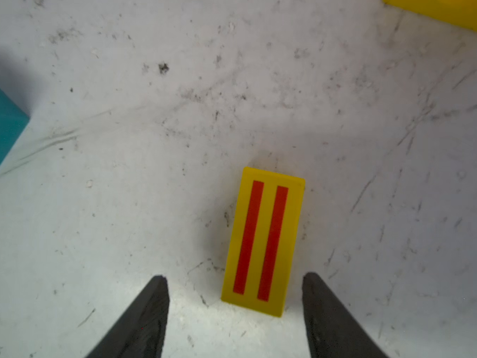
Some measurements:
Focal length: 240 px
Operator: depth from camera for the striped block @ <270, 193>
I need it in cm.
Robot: ~10.7 centimeters
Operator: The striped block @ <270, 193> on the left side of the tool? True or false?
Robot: false
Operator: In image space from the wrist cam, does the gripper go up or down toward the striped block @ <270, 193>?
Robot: up
